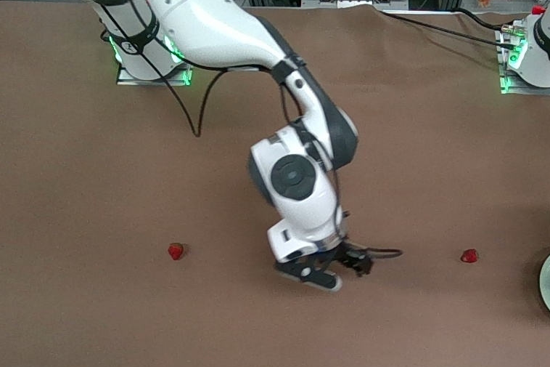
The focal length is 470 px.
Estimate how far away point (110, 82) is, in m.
1.259
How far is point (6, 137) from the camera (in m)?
1.210
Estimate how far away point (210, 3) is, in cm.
65.7
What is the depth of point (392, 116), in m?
1.223
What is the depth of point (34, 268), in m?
1.095
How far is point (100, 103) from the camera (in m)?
1.237
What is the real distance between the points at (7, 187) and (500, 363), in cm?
123.6
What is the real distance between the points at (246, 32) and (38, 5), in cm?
104.7
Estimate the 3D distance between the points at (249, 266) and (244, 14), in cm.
56.4
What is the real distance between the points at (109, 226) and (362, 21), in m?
0.848
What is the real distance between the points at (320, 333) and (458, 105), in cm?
68.7
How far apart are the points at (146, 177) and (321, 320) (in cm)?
56.0
